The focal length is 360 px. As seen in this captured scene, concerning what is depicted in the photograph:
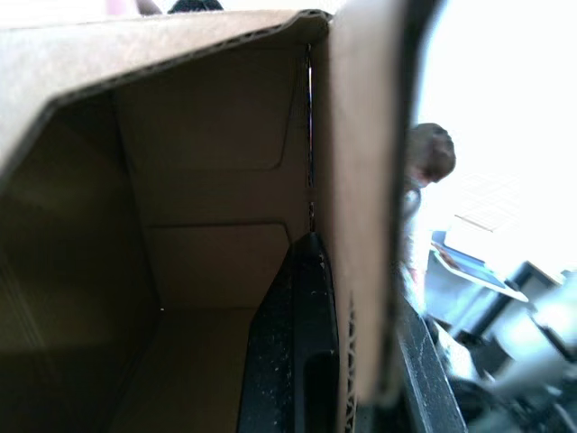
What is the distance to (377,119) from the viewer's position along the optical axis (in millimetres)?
52

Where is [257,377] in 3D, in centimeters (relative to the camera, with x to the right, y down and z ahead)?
(-0.5, 2.6, 5.7)

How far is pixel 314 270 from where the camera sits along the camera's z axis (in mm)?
73

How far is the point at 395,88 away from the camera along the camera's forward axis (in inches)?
1.84

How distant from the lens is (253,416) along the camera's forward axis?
0.172 ft

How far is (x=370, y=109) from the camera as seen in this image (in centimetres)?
5.5

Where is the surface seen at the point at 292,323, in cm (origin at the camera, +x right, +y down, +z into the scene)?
(0.1, 1.9, 6.3)

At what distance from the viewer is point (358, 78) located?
60mm

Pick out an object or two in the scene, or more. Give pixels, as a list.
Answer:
- box (180,198)

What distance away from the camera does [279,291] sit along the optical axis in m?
0.07

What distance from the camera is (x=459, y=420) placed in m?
0.06
